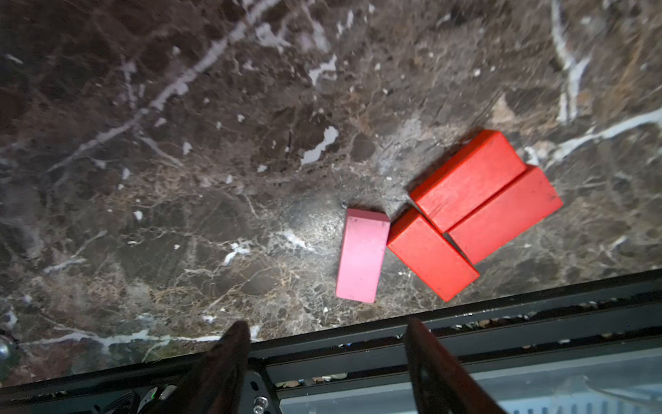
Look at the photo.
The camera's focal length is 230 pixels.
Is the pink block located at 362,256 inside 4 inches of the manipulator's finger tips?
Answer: yes
